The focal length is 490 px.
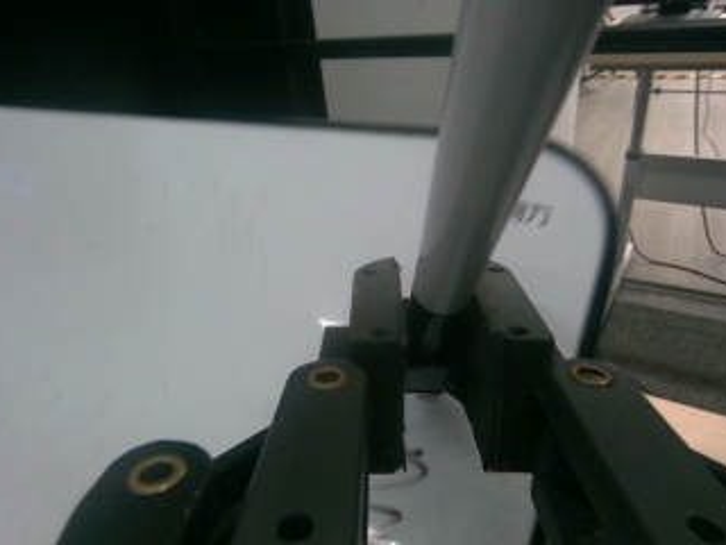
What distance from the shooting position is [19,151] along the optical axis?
0.247 meters

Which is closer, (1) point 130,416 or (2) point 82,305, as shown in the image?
(1) point 130,416

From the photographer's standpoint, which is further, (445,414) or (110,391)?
(110,391)

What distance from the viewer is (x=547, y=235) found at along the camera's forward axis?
117 mm

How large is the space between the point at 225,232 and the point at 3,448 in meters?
0.113

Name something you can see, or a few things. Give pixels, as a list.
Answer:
- grey-white marker (495, 137)

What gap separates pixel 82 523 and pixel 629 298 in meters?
1.675

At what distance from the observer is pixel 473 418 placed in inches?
3.38

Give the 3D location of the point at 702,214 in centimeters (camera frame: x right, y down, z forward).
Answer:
(124.5, -21.3, 174.3)

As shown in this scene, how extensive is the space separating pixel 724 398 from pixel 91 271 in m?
1.429

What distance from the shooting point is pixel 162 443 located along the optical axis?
0.204 feet

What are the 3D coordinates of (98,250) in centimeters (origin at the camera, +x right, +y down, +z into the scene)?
(-10.2, -0.8, 19.4)

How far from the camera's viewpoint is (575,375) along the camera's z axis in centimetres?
7.0

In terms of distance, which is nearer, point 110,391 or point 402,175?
point 402,175

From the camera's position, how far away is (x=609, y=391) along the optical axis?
6.6 cm

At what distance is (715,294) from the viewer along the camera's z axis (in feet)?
4.725

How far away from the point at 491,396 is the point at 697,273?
1.781 metres

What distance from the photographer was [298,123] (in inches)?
6.57
